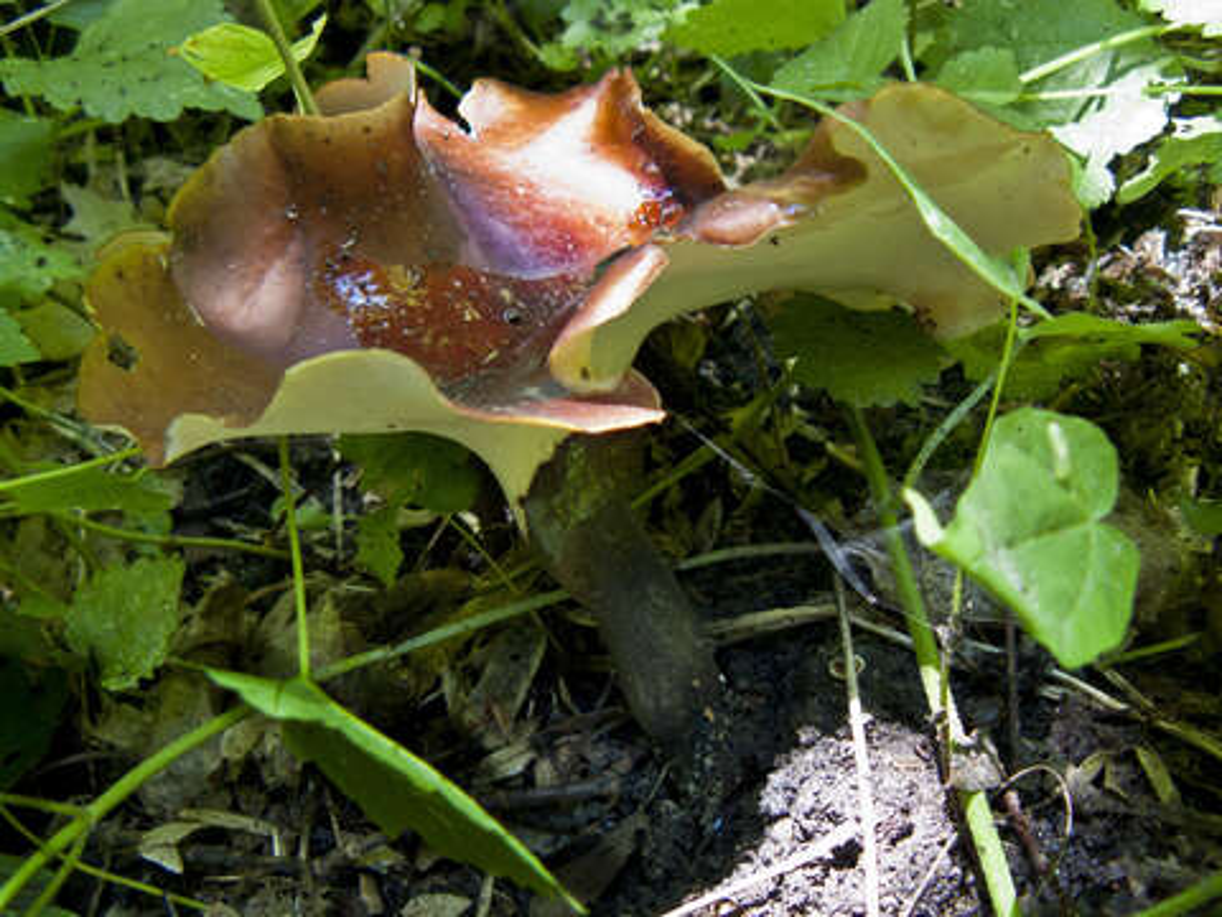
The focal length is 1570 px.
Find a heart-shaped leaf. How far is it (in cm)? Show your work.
Position in the image: (1045, 533)
Edges: (1001, 419), (1093, 658)
Size in pixels = sqrt((1093 - 1001)**2 + (658 - 419)**2) = 256 px
Real size ~ 2.9 cm
Distance from the camera = focal length * real size / size in pixels = 1570 * 2.9 / 256 = 17.8 cm
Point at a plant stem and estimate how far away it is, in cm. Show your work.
Position in the image: (912, 192)
Edges: (714, 54), (1050, 317)
Size in pixels = sqrt((1050 - 714)**2 + (317 - 54)**2) = 427 px
Real size ~ 5.2 cm
Distance from the camera = focal length * real size / size in pixels = 1570 * 5.2 / 427 = 19.1 cm
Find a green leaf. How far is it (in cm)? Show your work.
Position in the image: (390, 780)
Edges: (207, 671), (566, 897)
Size in pixels = sqrt((566 - 207)**2 + (897 - 671)**2) = 424 px
Real size ~ 5.2 cm
Distance from the camera = focal length * real size / size in pixels = 1570 * 5.2 / 424 = 19.3 cm
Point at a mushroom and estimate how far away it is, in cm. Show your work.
Position in the image: (530, 299)
Edges: (87, 352), (1073, 230)
Size in pixels = sqrt((1073 - 87)**2 + (352 - 230)**2) = 994 px
Real size ~ 13.9 cm
Distance from the camera = focal length * real size / size in pixels = 1570 * 13.9 / 994 = 22.0 cm
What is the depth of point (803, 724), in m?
0.236
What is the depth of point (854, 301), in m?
0.247
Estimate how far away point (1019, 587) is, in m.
0.171
